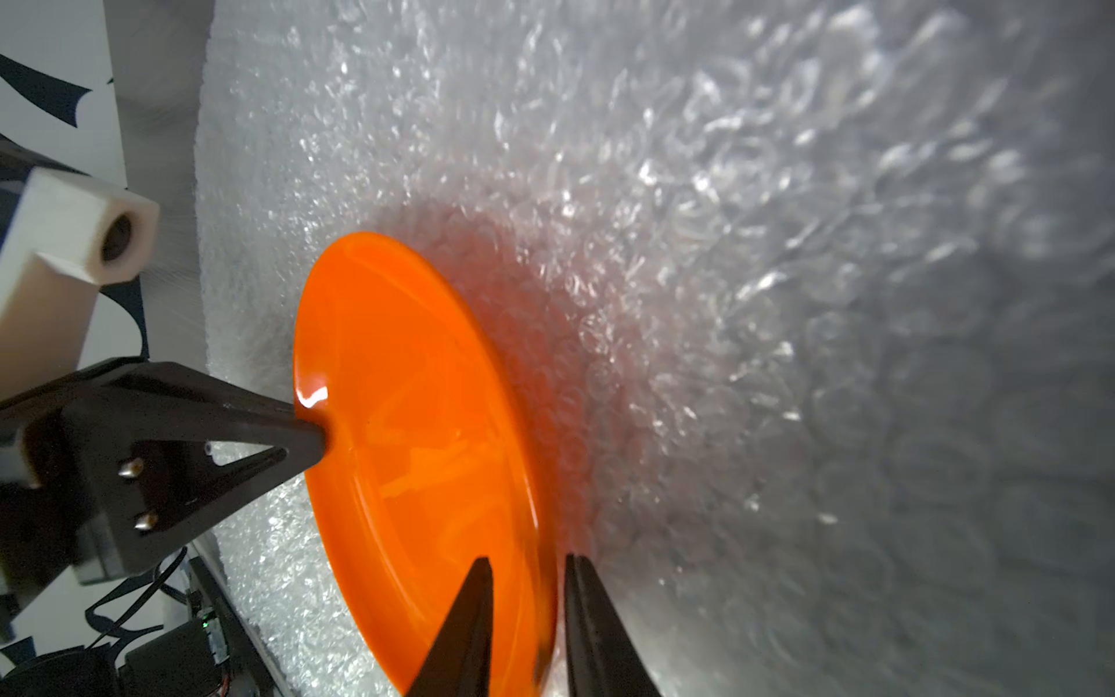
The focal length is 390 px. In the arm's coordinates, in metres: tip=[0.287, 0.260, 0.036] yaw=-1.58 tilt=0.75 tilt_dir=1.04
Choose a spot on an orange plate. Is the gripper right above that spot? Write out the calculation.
Orange plate: pixel (424, 482)
Going straight down, the gripper lands at: (547, 572)
Offset right in the picture ≈ -0.075 m
Offset up in the picture ≈ -0.006 m (measured parallel to the ground, though from here the point appears above the landing spot)
Picture right, in the arm's axes = (cos(yaw), sin(yaw)) = (cos(-1.58), sin(-1.58)) = (-0.009, -1.000)
Picture up, in the arm's axes = (-sin(yaw), cos(yaw)) = (1.000, -0.009)
Move = offset right × picture right + offset up × picture up = -0.075 × (-0.009, -1.000) + (-0.006) × (1.000, -0.009) = (-0.005, 0.075) m
New position = tip + move = (0.287, 0.260) + (-0.005, 0.075) = (0.282, 0.335) m
Length of the move = √((-0.005)² + 0.075²) = 0.075 m
Lined up (within 0.02 m)? 0.075 ≥ 0.02, so no
